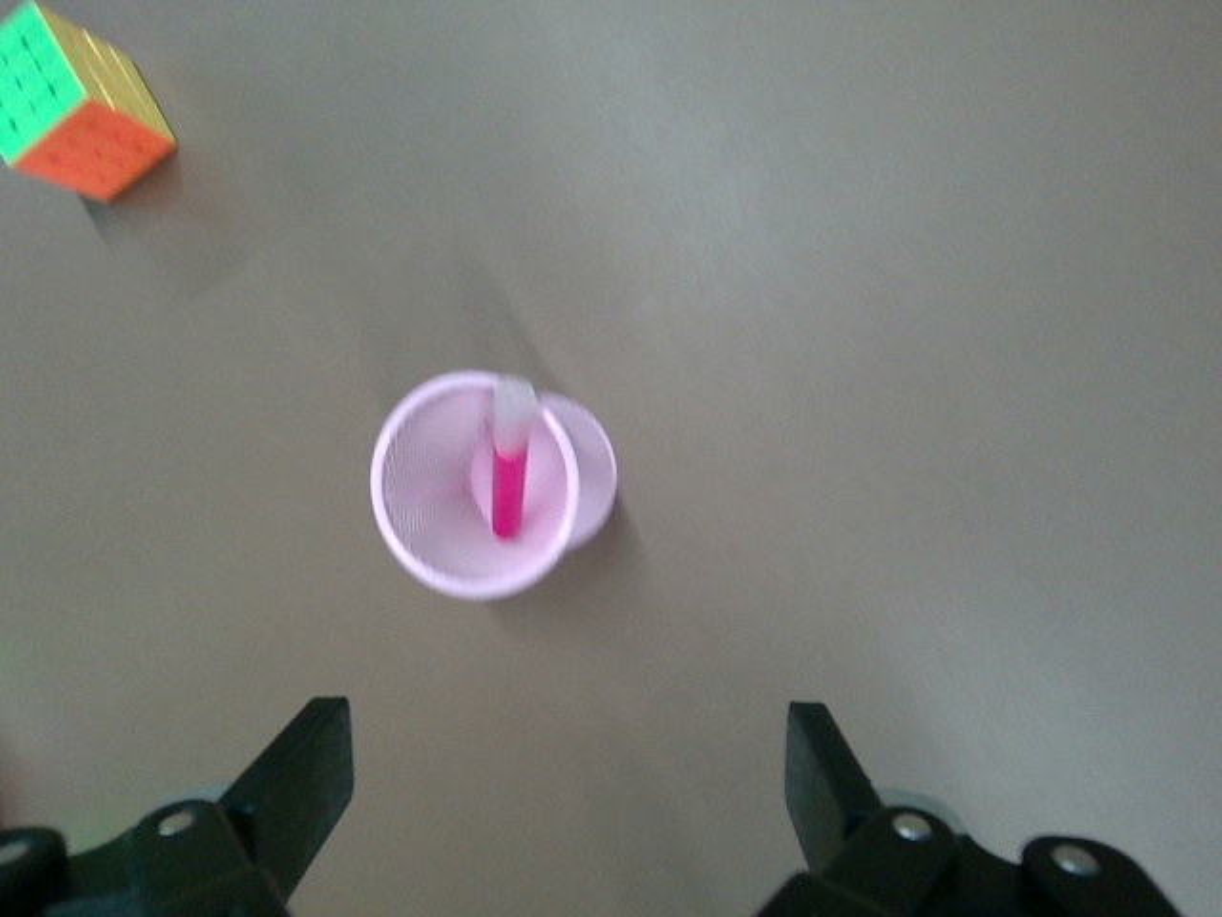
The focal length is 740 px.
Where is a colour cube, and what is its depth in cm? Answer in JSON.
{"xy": [83, 106], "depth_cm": 37.2}
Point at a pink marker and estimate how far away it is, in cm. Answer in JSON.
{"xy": [510, 493], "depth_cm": 34.4}
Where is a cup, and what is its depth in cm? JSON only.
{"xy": [411, 518], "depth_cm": 33.0}
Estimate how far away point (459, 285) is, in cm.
39.8
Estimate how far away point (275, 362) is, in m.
0.422
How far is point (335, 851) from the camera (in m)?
0.430
